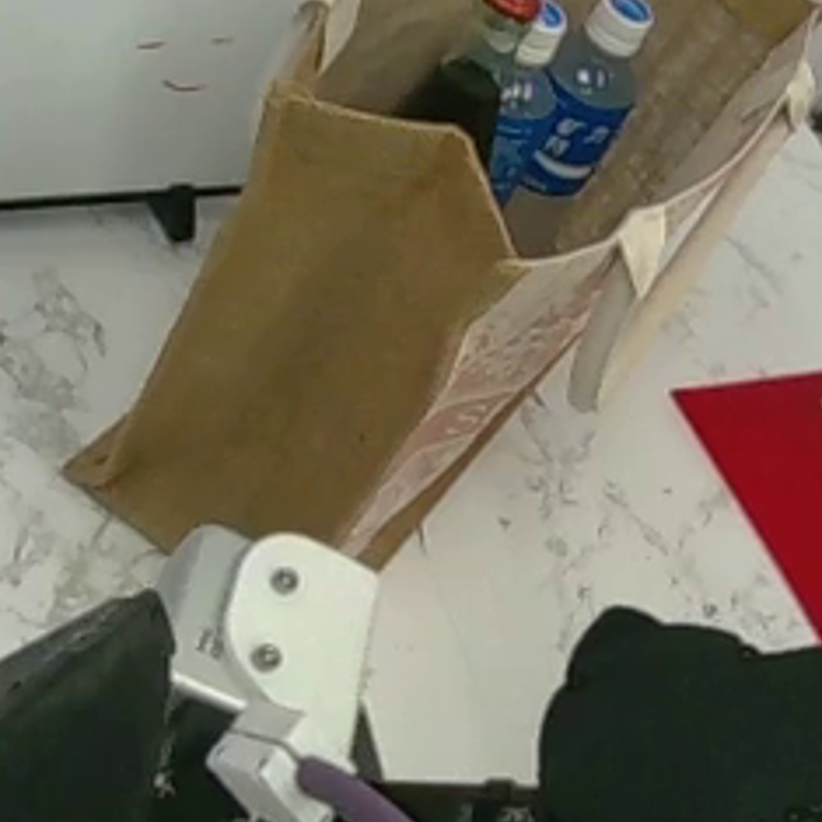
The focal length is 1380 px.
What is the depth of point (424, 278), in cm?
50.8
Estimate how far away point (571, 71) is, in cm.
73.0
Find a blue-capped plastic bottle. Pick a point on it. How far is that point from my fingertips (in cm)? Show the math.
Where the fingertips would meet: pixel (543, 622), depth ≈ 14.9 cm
Blue-capped plastic bottle: pixel (526, 96), depth ≈ 69.5 cm
Ahead = object depth - fingertip depth = 69.5 - 14.9 = 54.6 cm
Right of the fingertips ≈ -1.5 cm
Down from the fingertips ≈ -19.8 cm
Distance = √(ahead² + right² + down²) = √(54.6² + (-1.5)² + (-19.8)²) = 58.1 cm
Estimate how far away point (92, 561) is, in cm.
62.1
